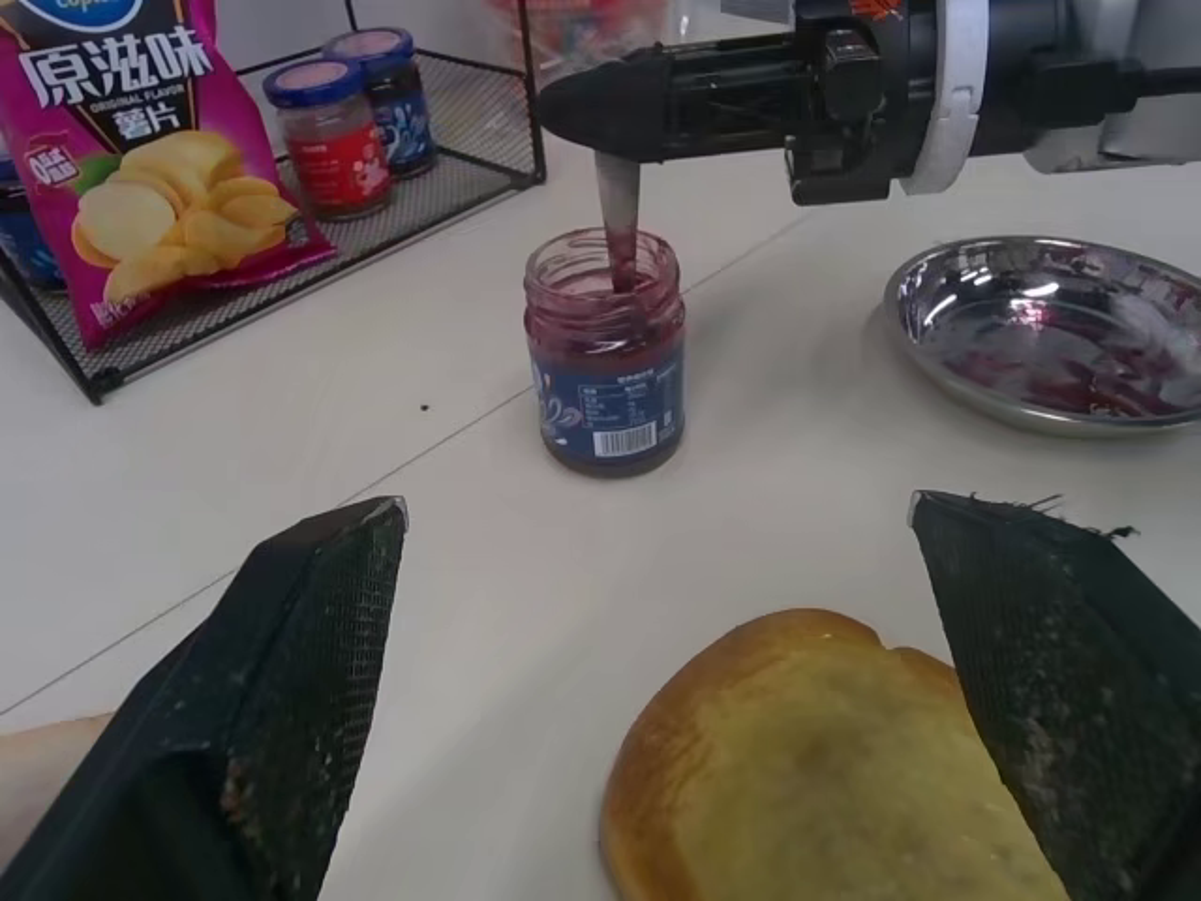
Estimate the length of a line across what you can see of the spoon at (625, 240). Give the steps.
True span ≈ 4.2 cm
Edge pixels: (616, 158), (631, 288)
Apparent span = √((631 - 616)² + (288 - 158)²) = 131 px
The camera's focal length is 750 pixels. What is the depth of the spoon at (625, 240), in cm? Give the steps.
Distance from the camera = focal length × true span / apparent span = 750 × 4.2 / 131 = 24.0 cm
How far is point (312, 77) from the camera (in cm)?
43.8
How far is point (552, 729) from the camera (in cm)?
21.8
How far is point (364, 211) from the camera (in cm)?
47.9
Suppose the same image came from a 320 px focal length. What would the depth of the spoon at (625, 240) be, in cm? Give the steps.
Distance from the camera = focal length × true span / apparent span = 320 × 4.2 / 131 = 10.3 cm
